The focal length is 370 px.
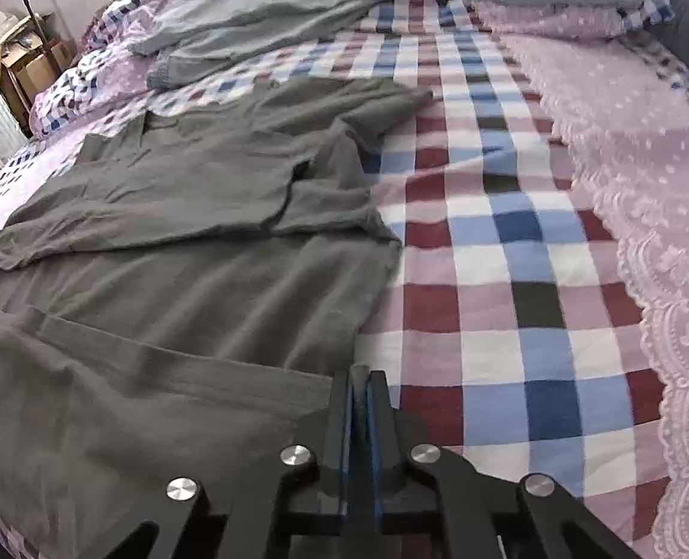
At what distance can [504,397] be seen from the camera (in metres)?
0.128

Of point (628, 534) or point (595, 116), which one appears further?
point (595, 116)

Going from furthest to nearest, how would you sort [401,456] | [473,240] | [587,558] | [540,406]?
[473,240]
[540,406]
[401,456]
[587,558]

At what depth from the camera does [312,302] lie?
0.546ft

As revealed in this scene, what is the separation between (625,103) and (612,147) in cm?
12.4

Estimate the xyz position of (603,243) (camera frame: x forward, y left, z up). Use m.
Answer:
(0.160, -0.136, 0.020)

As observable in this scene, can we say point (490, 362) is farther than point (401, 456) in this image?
Yes

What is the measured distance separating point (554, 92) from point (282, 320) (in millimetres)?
326

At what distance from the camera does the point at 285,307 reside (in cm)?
16.6

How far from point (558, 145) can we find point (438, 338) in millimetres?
175

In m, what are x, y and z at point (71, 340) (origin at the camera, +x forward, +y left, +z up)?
(0.181, 0.170, -0.036)

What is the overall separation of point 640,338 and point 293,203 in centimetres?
19.8

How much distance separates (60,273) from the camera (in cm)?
22.6

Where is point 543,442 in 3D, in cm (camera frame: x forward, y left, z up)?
(11.4, -7.4, -6.1)

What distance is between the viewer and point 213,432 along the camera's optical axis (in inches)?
5.29

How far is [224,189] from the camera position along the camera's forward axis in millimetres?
242

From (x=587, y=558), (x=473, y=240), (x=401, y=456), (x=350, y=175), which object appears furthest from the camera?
(x=350, y=175)

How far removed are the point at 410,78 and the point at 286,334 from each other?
31.0cm

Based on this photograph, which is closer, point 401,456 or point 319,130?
point 401,456

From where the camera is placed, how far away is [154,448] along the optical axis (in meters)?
0.135

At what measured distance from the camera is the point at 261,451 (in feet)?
0.408

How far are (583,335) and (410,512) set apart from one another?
0.394 feet

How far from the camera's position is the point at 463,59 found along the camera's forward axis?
356 mm
